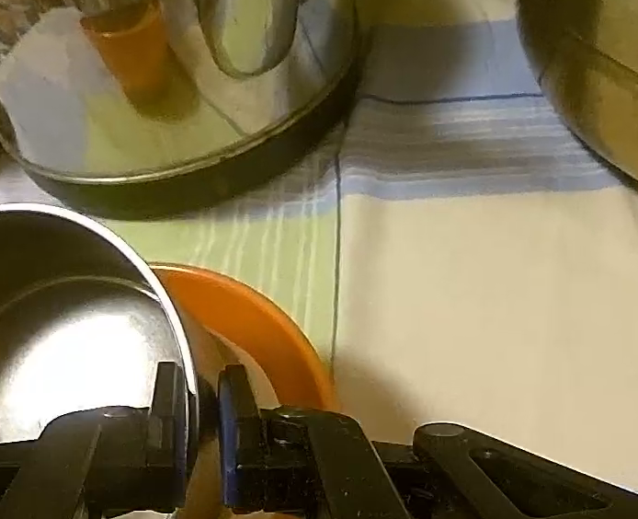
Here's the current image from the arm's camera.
the spot at pixel [504, 101] distance from viewpoint (centimeters): 36
the spot at pixel [62, 15] z-depth (centimeters): 28
depth to the spot at pixel [242, 136] (centimeters): 33
the spot at pixel [266, 149] depth (from camera) (centimeters): 34
the spot at pixel [165, 39] z distance from camera (centimeters): 29
the spot at pixel [298, 465] z-depth (centimeters): 10
sensor-to-spot at pixel [157, 497] distance (centimeters): 10
